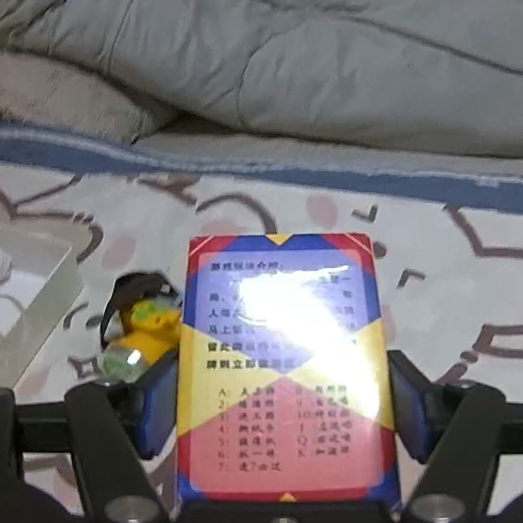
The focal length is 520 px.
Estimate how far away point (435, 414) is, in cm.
9.7
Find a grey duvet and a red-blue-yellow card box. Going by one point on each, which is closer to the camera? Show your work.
Grey duvet: pixel (256, 18), depth: about 70.1 cm
Red-blue-yellow card box: pixel (283, 398), depth: about 12.2 cm
Depths: 12.2 < 70.1
Answer: red-blue-yellow card box
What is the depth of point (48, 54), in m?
0.649
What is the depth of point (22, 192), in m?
0.575
